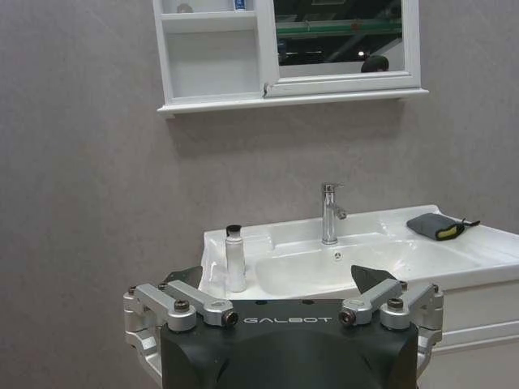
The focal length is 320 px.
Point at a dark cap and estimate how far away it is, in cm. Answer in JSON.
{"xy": [233, 228], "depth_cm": 68.4}
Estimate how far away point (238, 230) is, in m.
0.678
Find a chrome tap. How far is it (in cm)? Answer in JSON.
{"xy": [329, 212], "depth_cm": 97.6}
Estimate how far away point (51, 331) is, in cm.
100.3
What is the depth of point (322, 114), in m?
1.021
